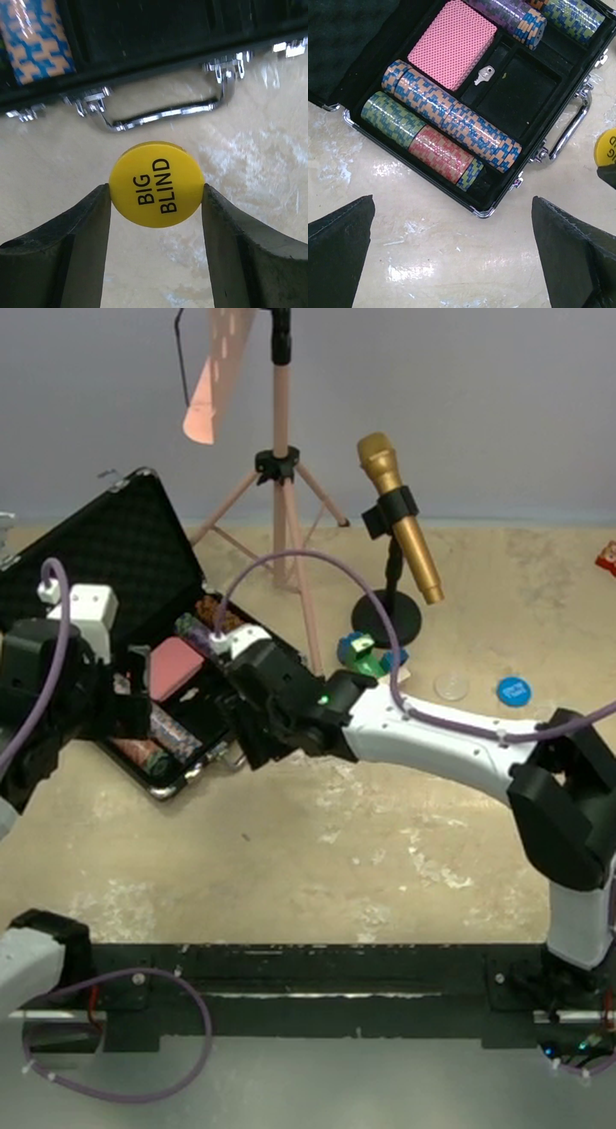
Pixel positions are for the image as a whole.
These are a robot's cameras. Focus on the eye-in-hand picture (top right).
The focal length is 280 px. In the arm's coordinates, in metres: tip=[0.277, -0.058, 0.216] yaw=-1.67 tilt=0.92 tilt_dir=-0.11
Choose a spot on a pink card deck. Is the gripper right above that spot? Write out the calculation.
Pink card deck: at (452, 42)
Spot straight below the gripper: (456, 189)
Offset right in the image ≈ -0.005 m
Offset up in the image ≈ 0.175 m
Image right, in the arm's axes = (cos(yaw), sin(yaw)) = (cos(-1.67), sin(-1.67)) = (-0.099, -0.995)
Image up, in the arm's axes = (-sin(yaw), cos(yaw)) = (0.995, -0.099)
Move = offset right × image right + offset up × image up = -0.005 × (-0.099, -0.995) + 0.175 × (0.995, -0.099) = (0.175, -0.012) m
Target = tip + move = (0.277, -0.058) + (0.175, -0.012) = (0.452, -0.070) m
Distance to move = √(0.175² + (-0.012)²) = 0.175 m
Lined up (within 0.02 m)? 0.175 ≥ 0.02, so no
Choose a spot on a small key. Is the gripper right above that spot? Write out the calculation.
Small key: at (484, 74)
Spot straight below the gripper: (456, 189)
Offset right in the image ≈ 0.034 m
Offset up in the image ≈ 0.143 m
Image right, in the arm's axes = (cos(yaw), sin(yaw)) = (cos(-1.67), sin(-1.67)) = (-0.099, -0.995)
Image up, in the arm's axes = (-sin(yaw), cos(yaw)) = (0.995, -0.099)
Move = offset right × image right + offset up × image up = 0.034 × (-0.099, -0.995) + 0.143 × (0.995, -0.099) = (0.139, -0.048) m
Target = tip + move = (0.277, -0.058) + (0.139, -0.048) = (0.416, -0.106) m
Distance to move = √(0.139² + (-0.048)²) = 0.147 m
Lined up (within 0.02 m)? 0.147 ≥ 0.02, so no
